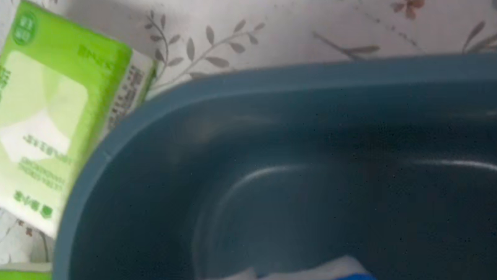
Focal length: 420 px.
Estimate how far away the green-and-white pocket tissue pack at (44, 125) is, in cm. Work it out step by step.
True span: about 7.0 cm
Edges: (3, 208), (92, 31)
Apparent span = sqrt((92 - 3)^2 + (208 - 31)^2) = 198 px
Distance = focal length * true span / apparent span = 420 * 7.0 / 198 = 14.8 cm
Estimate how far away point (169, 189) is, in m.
0.134
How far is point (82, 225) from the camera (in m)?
0.106
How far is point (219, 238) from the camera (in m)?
0.162
